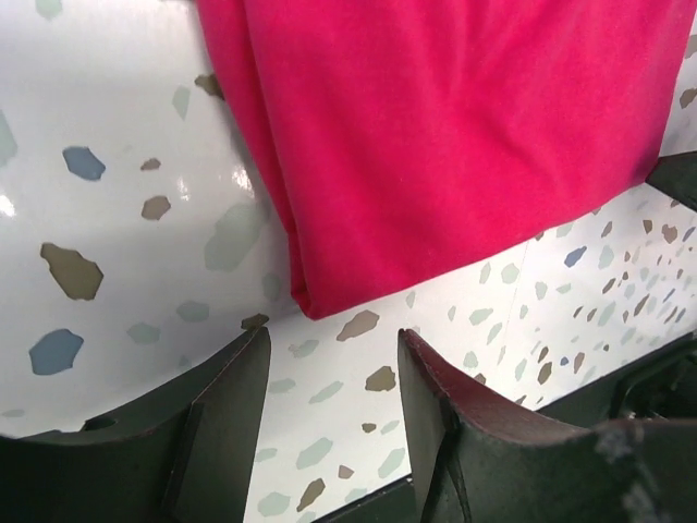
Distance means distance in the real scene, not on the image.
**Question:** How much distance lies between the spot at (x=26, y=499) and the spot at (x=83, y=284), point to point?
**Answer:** 9 cm

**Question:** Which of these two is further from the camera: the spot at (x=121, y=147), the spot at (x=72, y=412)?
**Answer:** the spot at (x=72, y=412)

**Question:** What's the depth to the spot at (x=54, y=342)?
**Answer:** 12 cm

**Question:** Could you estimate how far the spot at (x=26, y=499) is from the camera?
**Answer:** 4 cm

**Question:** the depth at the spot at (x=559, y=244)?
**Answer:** 24 cm

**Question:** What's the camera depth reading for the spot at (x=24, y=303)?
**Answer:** 11 cm

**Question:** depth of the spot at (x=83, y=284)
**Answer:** 12 cm

